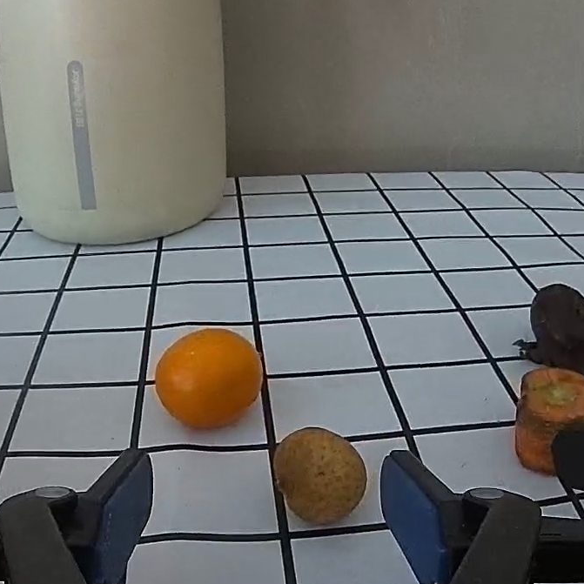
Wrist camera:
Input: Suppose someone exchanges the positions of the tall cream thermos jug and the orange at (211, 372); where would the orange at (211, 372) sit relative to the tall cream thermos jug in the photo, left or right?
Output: left
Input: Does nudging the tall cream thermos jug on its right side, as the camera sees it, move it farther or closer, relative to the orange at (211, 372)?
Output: farther
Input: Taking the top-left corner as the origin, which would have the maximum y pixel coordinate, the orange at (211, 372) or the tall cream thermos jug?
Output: the orange
